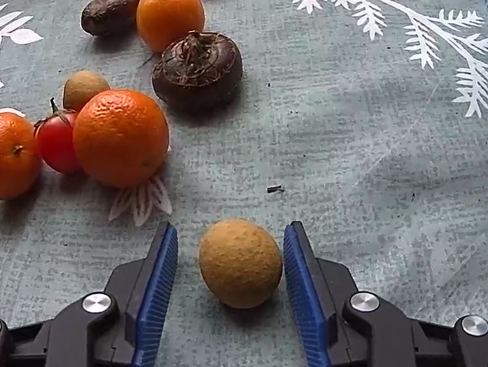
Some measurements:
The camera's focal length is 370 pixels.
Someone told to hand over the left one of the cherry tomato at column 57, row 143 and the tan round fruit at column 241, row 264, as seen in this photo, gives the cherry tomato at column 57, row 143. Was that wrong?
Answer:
No.
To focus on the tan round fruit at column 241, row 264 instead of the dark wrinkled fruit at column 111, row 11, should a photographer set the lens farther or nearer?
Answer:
Nearer.
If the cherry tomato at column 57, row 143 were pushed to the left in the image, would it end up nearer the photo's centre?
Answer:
No.
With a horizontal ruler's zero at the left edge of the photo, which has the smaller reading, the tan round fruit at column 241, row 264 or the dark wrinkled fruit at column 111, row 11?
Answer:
The dark wrinkled fruit.
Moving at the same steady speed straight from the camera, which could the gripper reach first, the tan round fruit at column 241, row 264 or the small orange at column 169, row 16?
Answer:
The tan round fruit.
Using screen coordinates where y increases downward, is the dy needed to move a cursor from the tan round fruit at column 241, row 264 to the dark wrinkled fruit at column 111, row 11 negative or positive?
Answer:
Negative.
